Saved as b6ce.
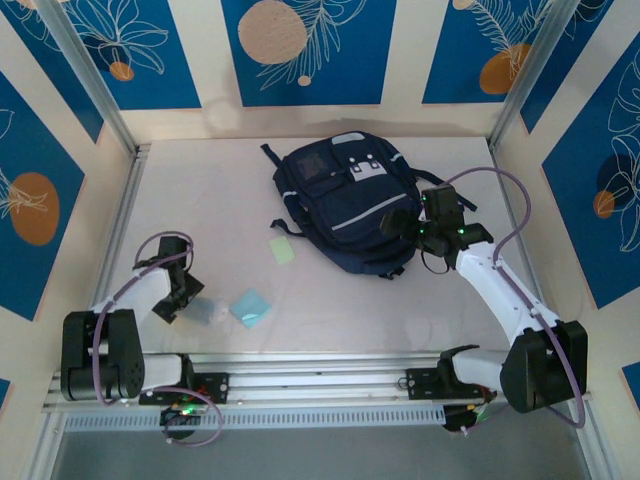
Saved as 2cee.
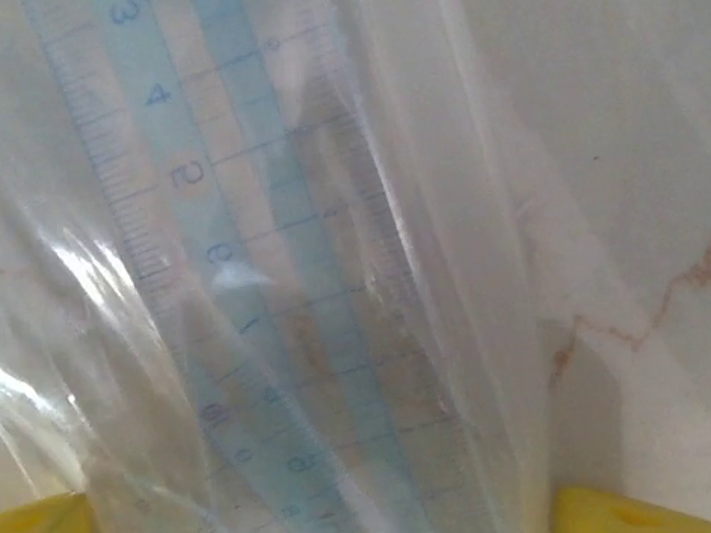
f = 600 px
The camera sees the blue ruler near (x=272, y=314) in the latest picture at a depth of 0.081 m.
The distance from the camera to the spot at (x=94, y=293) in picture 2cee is 0.080 m.
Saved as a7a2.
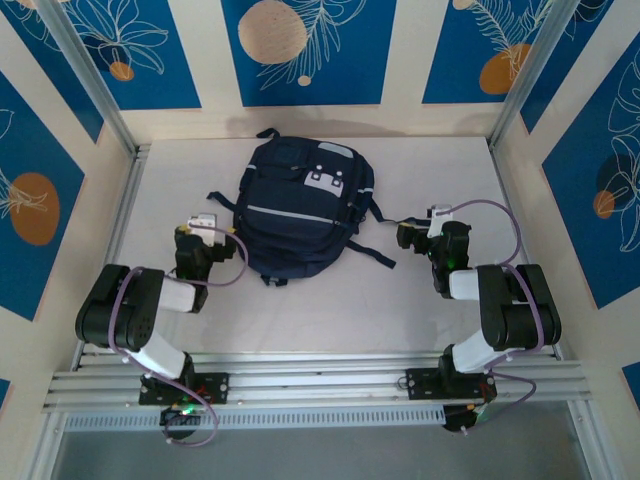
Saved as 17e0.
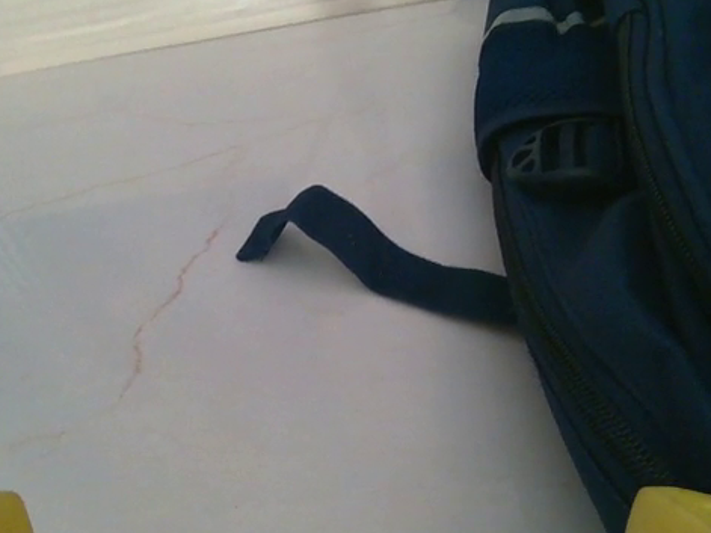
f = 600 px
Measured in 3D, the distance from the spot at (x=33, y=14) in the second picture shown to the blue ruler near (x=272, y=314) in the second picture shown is 0.051 m.
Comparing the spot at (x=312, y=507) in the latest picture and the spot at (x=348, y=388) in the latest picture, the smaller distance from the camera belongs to the spot at (x=312, y=507) in the latest picture.
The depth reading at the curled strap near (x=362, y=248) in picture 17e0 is 0.229 m.
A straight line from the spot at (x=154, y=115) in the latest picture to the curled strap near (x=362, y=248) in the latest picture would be 0.200 m long.
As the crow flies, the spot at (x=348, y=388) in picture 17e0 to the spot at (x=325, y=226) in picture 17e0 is 0.065 m.
